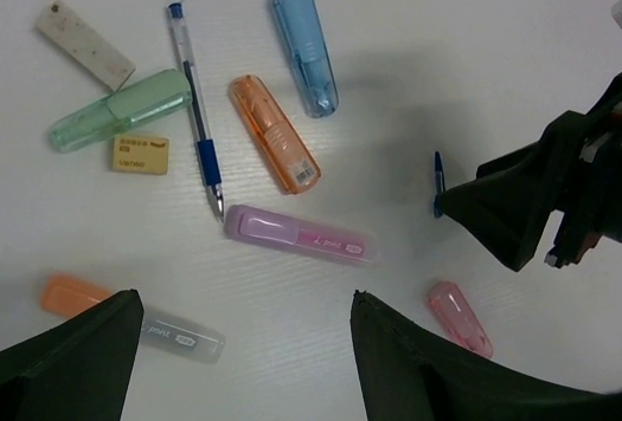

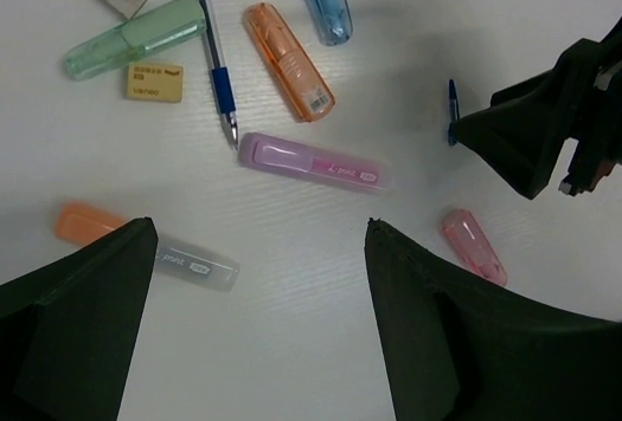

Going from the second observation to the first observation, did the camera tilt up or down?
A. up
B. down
A.
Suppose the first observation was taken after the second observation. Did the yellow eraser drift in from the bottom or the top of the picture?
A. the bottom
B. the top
B.
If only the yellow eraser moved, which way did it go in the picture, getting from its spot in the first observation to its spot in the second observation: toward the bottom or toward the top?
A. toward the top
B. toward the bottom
A.
